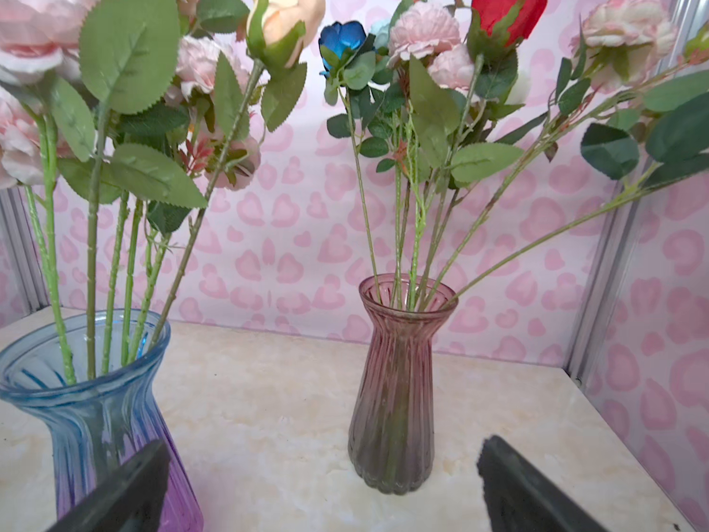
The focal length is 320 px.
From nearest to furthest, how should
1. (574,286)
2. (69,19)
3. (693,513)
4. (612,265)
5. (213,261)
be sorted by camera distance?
(69,19) < (693,513) < (612,265) < (574,286) < (213,261)

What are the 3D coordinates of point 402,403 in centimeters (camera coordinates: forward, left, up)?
(33.0, -4.7, -13.3)

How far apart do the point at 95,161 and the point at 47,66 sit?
1.79 inches

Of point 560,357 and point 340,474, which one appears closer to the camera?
point 340,474

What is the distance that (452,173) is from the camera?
31.1cm

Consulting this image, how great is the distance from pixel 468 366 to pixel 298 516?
0.389m

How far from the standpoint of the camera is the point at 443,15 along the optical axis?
32.8 centimetres

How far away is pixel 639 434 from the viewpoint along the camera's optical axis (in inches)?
20.02

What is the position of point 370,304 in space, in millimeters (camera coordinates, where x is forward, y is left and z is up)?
(307, -13, -35)

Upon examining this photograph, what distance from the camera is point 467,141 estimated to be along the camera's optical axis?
0.348 m

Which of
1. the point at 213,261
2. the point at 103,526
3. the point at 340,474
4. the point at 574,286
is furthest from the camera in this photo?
the point at 213,261

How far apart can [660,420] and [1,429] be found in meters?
0.899

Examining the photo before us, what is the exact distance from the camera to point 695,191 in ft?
1.540

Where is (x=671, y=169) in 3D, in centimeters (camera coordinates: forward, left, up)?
(22.3, -19.6, 5.6)

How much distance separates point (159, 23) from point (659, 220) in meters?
0.652

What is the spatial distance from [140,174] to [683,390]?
65.0 cm

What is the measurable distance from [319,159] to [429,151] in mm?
311

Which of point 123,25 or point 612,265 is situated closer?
point 123,25

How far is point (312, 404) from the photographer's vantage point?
0.469 metres

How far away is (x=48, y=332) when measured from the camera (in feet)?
0.675

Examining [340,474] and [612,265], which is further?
[612,265]

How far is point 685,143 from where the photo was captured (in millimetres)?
219

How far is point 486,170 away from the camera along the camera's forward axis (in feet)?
0.977
